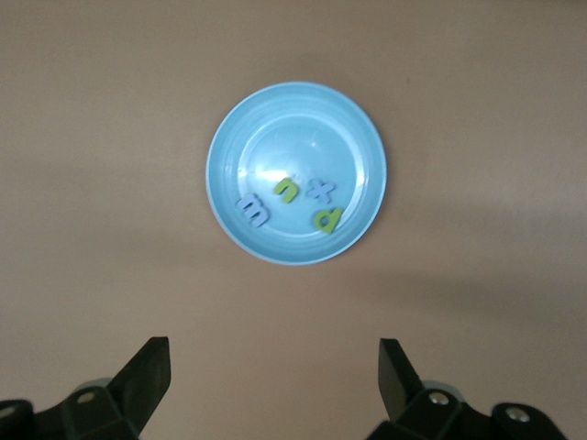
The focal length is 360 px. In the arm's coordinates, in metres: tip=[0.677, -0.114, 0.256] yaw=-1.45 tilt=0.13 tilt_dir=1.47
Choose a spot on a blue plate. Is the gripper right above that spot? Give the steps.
Blue plate: at (296, 171)
Where the gripper would land: (316, 263)
Offset right in the picture ≈ -0.020 m
Offset up in the picture ≈ 0.107 m
Picture right, in the arm's axes = (cos(yaw), sin(yaw)) = (cos(-1.45), sin(-1.45)) = (0.121, -0.993)
Picture up, in the arm's axes = (-sin(yaw), cos(yaw)) = (0.993, 0.121)
Move = offset right * picture right + offset up * picture up = -0.020 * (0.121, -0.993) + 0.107 * (0.993, 0.121) = (0.104, 0.033) m
Goal = tip + move = (0.677, -0.114) + (0.104, 0.033) = (0.781, -0.081) m
Length of the move = sqrt(0.104^2 + 0.033^2) = 0.109 m
Lined up (within 0.02 m)? 0.109 >= 0.02, so no
